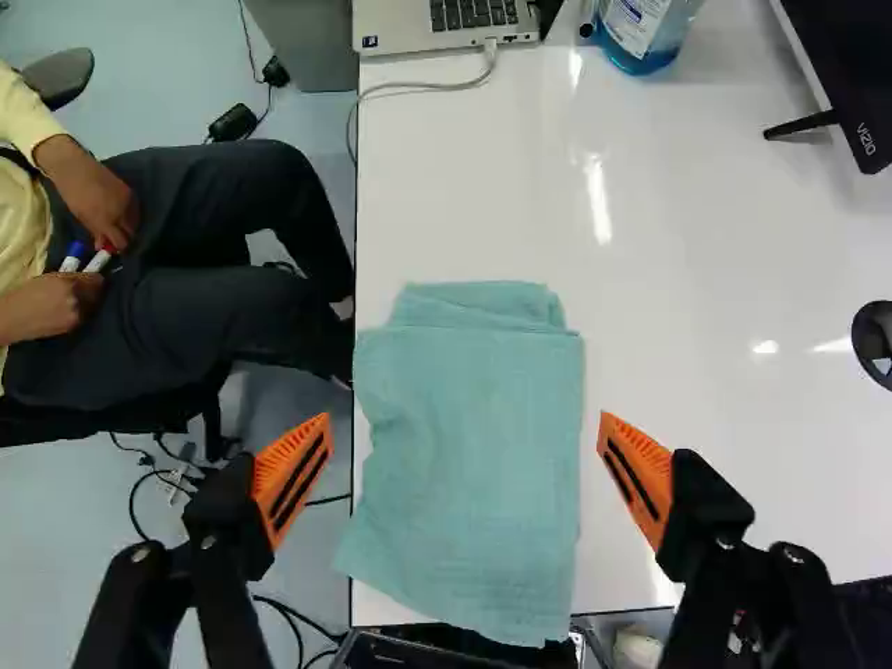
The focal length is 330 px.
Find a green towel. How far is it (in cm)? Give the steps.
Pixel: (473, 452)
Edge pixels: (449, 623), (483, 282)
Apparent size = √((483 - 449)² + (623 - 282)²) = 343 px
Actual size ≈ 27.4 cm
Distance = focal length × actual size / apparent size = 330 × 27.4 / 343 = 26.4 cm
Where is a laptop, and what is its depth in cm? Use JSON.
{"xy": [439, 18], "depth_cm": 39.4}
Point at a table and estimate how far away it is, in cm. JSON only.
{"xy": [711, 294], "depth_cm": 31.2}
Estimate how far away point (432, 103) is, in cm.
37.7
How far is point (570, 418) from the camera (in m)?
0.278
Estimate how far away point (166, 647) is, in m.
0.093
